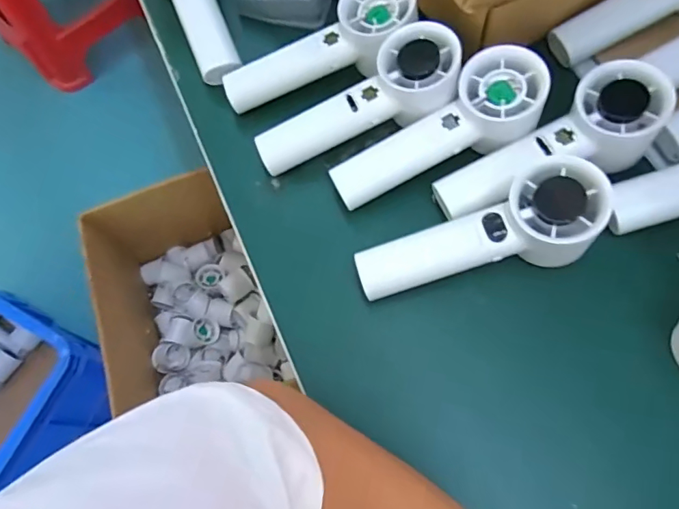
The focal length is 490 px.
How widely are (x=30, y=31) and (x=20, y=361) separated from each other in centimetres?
79.9

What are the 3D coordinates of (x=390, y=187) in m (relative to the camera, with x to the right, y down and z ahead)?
(0.036, -0.049, 0.351)

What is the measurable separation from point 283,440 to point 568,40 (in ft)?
1.172

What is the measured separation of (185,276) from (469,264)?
0.805m

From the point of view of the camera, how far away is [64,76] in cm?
135.3

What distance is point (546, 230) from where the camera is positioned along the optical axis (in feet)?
0.974

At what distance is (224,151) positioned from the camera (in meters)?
0.390

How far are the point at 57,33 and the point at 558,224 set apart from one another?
138.0 centimetres

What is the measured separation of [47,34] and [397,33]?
124.8 cm

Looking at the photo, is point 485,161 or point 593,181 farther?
point 485,161

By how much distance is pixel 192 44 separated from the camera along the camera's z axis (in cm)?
40.5

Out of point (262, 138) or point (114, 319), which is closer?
point (262, 138)

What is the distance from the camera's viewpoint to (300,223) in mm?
369

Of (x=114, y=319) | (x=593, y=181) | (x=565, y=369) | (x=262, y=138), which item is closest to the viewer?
(x=593, y=181)

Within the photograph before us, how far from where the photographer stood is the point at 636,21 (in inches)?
14.58

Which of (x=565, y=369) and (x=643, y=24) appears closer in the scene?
(x=565, y=369)

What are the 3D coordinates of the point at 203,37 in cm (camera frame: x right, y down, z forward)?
(-11.1, -17.7, 40.0)

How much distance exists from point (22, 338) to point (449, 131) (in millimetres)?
1057

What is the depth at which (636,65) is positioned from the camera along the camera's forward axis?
31.4 centimetres

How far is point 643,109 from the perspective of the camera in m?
0.311

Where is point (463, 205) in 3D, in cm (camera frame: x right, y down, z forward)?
(8.5, -3.3, 33.1)

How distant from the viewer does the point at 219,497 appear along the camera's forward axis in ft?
0.587

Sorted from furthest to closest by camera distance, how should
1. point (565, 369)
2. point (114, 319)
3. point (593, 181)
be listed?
point (114, 319), point (565, 369), point (593, 181)
